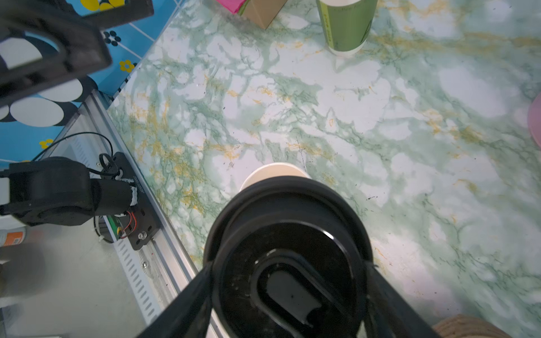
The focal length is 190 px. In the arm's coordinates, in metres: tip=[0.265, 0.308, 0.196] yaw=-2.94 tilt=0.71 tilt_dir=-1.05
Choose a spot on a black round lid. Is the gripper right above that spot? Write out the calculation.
Black round lid: pixel (289, 242)
Where the gripper would land: (282, 273)
Gap right in the picture: about 0.008 m
Gap up in the picture: about 0.016 m
Picture right, in the arm's axes = (cos(yaw), sin(yaw)) = (cos(-2.94), sin(-2.94)) = (-0.980, -0.200)
Picture up, in the arm's axes = (-sin(yaw), cos(yaw)) = (0.200, -0.980)
Move = gap right * picture right + gap up * picture up = 0.008 * (-0.980, -0.200) + 0.016 * (0.200, -0.980) = (-0.005, -0.017) m
New position = tip + move = (0.265, 0.308) + (-0.005, -0.017) = (0.260, 0.291) m
Distance to move = sqrt((-0.005)^2 + (-0.017)^2) = 0.018 m
Lined up (within 0.02 m)? 0.018 < 0.02, so yes
